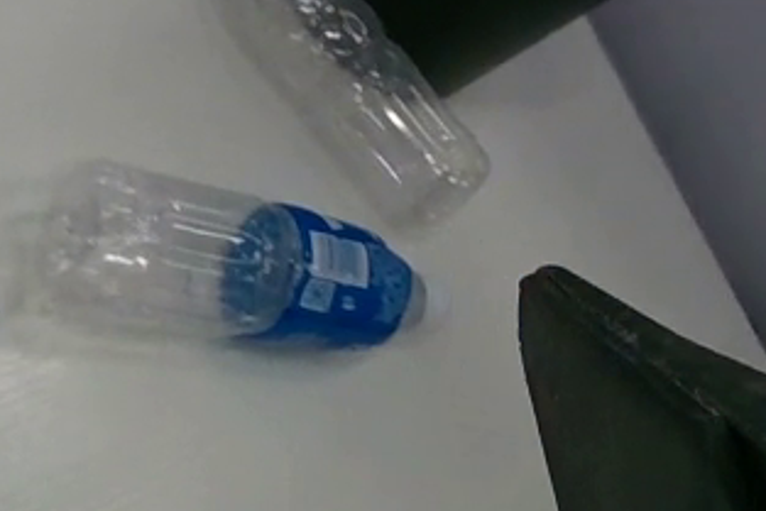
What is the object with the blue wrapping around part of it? It is a clear plastic bottle with a blue label.
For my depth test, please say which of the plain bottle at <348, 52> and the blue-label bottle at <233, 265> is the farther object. The plain bottle
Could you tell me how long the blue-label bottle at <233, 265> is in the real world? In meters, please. About 0.190 m
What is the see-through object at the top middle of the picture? A clear plastic bottle
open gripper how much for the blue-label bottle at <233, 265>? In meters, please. About 0.068 m
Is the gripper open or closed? The gripper is open.
